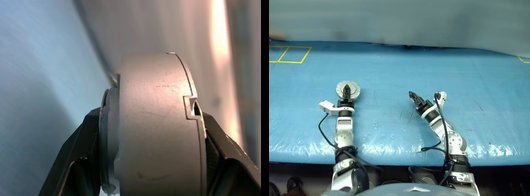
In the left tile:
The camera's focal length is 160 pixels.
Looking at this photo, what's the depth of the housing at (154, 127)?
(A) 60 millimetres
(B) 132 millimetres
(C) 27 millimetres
(A) 60 millimetres
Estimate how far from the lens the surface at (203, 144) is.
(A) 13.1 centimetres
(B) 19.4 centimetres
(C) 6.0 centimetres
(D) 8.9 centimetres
(C) 6.0 centimetres
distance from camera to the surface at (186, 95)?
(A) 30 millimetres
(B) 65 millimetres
(B) 65 millimetres
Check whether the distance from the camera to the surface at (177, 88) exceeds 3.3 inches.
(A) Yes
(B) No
(B) No
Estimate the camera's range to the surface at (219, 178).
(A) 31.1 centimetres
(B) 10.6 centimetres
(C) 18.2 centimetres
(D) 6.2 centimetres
(D) 6.2 centimetres
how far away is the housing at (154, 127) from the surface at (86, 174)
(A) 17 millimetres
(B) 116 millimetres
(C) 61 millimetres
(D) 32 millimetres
(D) 32 millimetres
